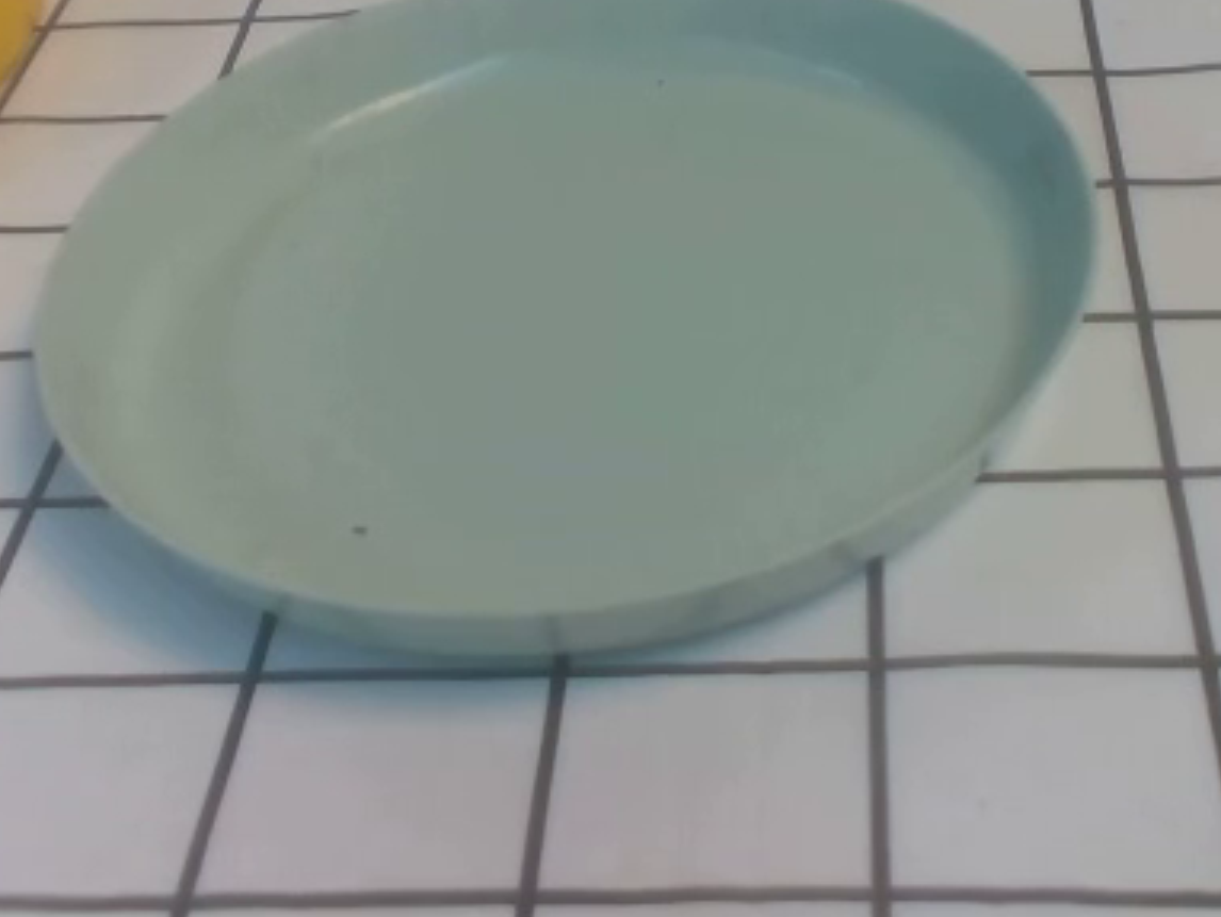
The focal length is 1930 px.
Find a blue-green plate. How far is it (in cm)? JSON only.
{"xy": [960, 480], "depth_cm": 31.0}
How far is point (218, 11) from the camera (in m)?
0.464
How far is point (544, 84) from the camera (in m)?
0.416
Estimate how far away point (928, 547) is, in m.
0.314
